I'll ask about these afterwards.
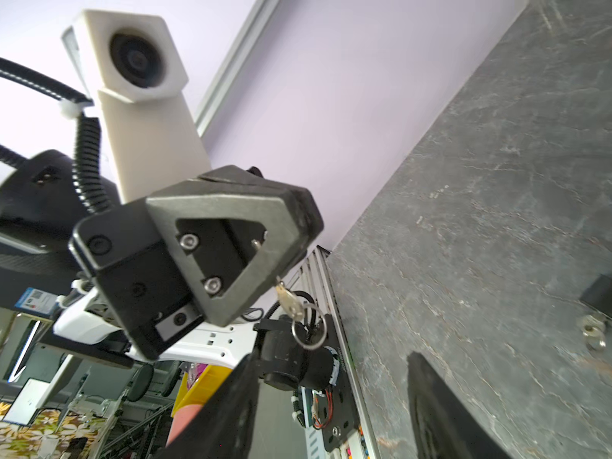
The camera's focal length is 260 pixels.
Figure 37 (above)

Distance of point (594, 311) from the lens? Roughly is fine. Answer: 8 inches
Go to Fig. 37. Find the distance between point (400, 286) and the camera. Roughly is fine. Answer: 16 inches
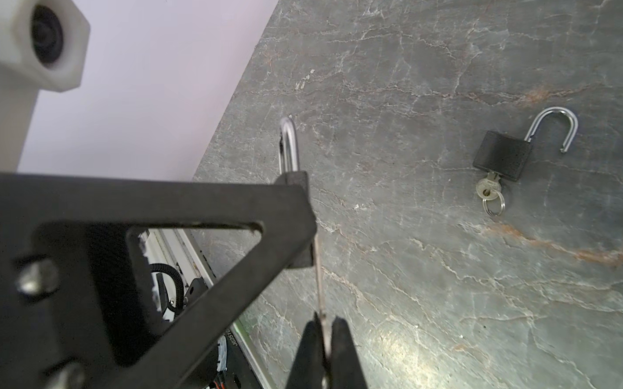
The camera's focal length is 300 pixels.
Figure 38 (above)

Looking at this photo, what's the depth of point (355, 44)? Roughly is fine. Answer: 14 inches
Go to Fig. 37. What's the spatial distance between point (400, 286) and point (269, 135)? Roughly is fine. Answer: 16 inches
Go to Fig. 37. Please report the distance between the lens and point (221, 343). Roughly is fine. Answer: 15 inches
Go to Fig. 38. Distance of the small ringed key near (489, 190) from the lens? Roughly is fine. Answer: 9 inches
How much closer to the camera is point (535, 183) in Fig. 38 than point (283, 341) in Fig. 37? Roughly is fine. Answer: 7 inches
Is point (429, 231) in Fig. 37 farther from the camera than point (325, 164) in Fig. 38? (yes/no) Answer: yes
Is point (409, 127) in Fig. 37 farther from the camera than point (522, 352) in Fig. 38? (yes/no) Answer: yes
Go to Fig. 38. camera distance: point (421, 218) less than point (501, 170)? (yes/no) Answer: no
